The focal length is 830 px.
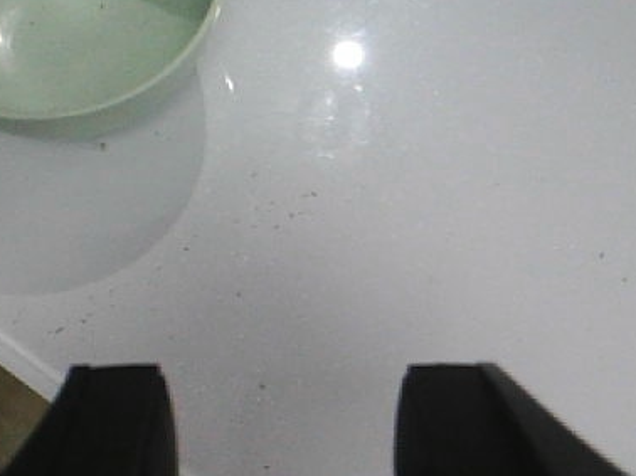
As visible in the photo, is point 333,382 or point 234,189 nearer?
point 333,382

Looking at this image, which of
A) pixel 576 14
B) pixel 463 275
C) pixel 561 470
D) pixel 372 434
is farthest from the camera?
pixel 576 14

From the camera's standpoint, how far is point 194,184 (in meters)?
0.34

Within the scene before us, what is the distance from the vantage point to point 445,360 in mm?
318

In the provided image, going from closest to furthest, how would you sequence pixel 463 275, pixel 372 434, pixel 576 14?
1. pixel 372 434
2. pixel 463 275
3. pixel 576 14

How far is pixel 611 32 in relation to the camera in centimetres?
38.3

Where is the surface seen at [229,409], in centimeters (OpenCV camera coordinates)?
(-3.3, 6.4, 31.2)

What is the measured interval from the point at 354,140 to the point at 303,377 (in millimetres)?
103

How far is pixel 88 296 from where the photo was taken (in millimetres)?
321

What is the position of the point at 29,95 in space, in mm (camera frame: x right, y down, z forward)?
(-122, -60, 341)

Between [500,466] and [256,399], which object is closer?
[500,466]

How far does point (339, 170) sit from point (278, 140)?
2.9 centimetres

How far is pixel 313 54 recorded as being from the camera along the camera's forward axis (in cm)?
36.6

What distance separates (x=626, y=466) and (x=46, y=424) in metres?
0.27

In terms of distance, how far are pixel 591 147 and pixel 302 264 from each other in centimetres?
13.6

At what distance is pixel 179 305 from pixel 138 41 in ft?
0.39

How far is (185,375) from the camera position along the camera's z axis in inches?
12.40

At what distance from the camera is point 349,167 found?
350 millimetres

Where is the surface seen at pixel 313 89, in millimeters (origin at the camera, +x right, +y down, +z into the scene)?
(-2, -65, 360)

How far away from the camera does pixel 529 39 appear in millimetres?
379

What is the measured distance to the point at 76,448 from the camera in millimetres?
93

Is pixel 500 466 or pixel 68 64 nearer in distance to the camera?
pixel 500 466

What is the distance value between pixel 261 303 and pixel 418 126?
0.10m
